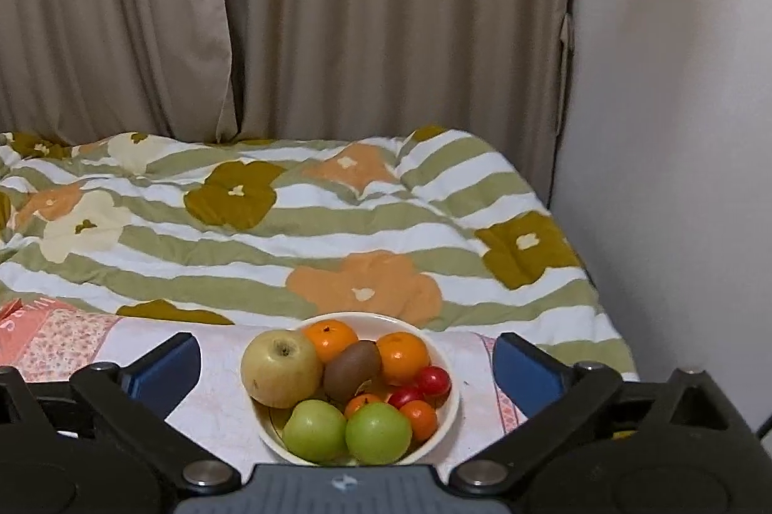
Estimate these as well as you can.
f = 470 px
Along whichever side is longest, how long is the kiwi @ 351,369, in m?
about 0.063 m
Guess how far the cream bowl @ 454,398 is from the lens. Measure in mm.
about 399 mm
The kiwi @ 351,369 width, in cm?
about 3.4 cm
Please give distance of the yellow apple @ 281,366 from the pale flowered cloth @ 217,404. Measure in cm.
about 11.1 cm
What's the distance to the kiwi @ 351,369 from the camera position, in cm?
about 40.0 cm
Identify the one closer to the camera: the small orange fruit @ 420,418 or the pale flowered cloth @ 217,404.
the small orange fruit
